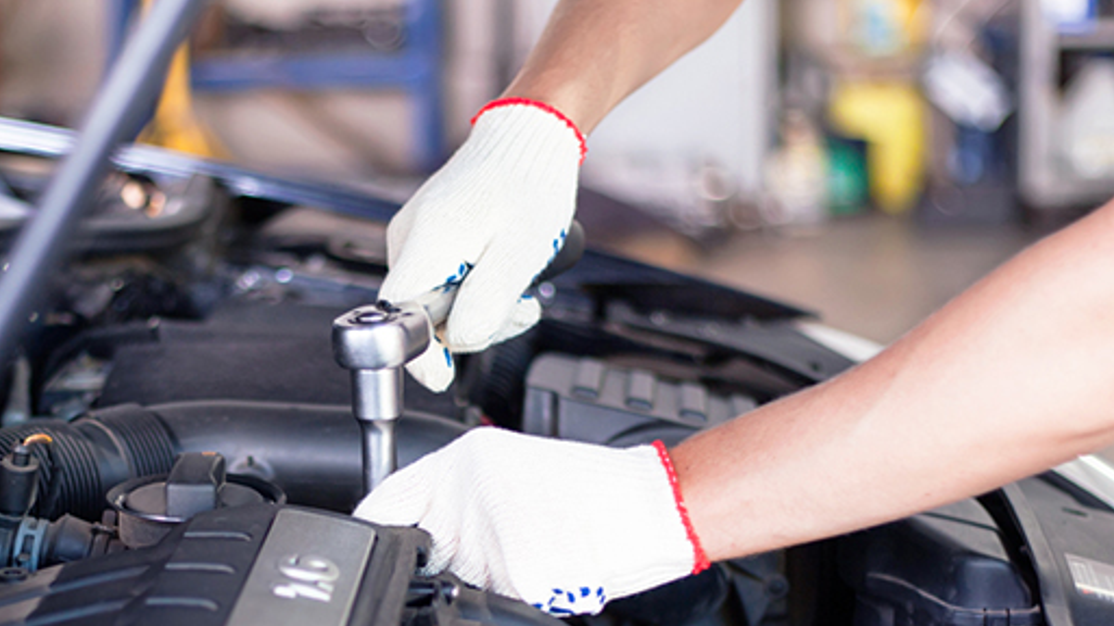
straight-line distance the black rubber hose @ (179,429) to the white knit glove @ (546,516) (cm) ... 27.1
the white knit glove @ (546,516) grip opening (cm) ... 8.6
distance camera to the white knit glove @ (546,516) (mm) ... 1135
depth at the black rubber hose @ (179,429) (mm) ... 1289
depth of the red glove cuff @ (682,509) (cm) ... 113.9
